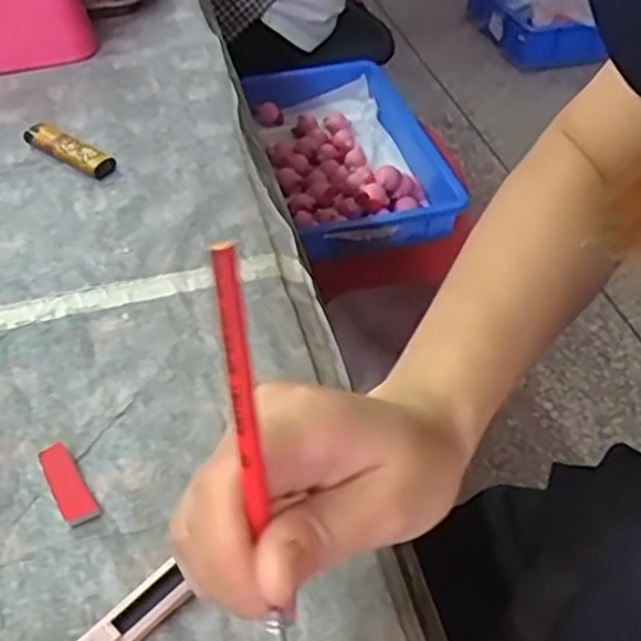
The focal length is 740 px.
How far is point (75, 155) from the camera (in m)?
0.495
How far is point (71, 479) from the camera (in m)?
0.331
